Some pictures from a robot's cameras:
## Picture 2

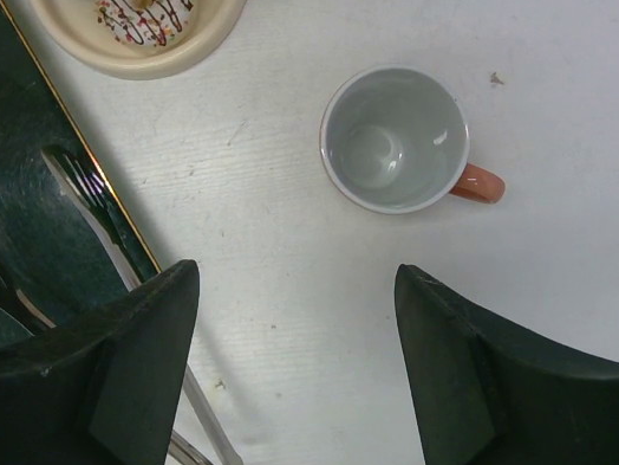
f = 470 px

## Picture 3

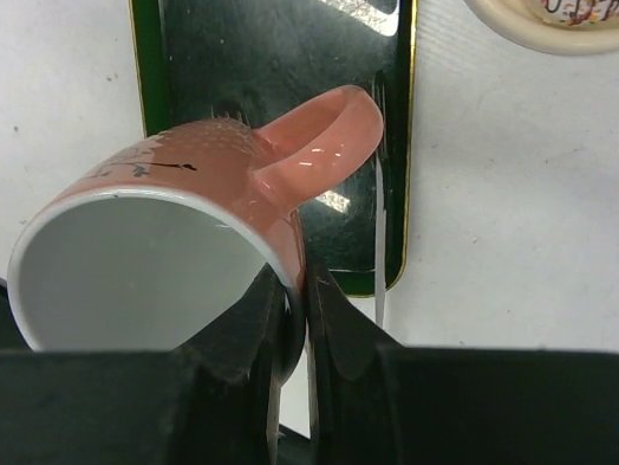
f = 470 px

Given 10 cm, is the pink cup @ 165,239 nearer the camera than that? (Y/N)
N

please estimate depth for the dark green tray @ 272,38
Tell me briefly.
Around 30.2 cm.

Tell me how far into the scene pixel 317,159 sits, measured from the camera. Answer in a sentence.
I'd say 12.1 cm.

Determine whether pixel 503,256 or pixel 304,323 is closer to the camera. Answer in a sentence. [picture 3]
Pixel 304,323 sits closer.

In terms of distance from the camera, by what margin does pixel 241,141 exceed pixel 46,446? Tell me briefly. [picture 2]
About 28.6 cm.

